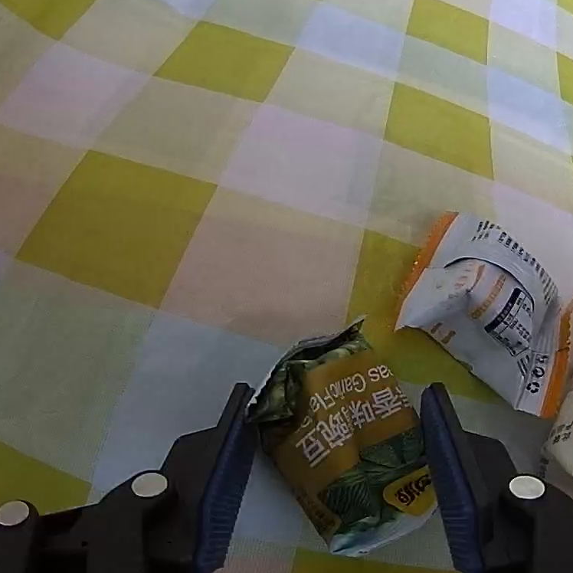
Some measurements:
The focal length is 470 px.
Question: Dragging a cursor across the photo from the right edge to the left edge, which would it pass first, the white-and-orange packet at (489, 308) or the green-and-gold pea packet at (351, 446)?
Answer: The white-and-orange packet

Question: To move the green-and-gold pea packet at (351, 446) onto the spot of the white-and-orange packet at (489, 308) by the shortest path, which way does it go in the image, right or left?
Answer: Right

